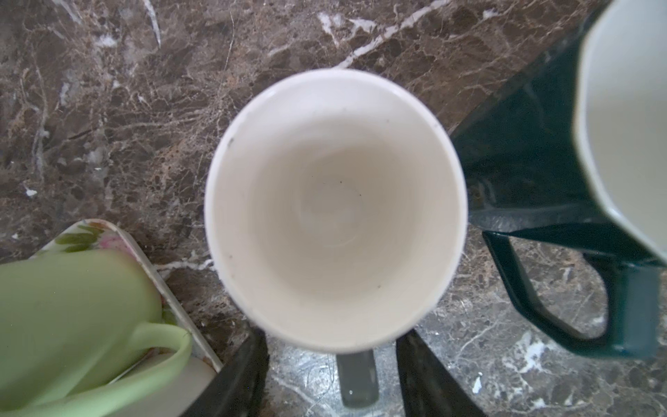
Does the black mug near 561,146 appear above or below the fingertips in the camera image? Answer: Above.
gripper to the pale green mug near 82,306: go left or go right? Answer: Left.
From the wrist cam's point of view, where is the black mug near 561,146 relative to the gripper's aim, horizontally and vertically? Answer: Right 6.8 centimeters, then up 7.2 centimeters.
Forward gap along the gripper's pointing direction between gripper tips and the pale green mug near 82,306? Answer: 2.5 centimeters.
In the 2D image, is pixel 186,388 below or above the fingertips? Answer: Below.
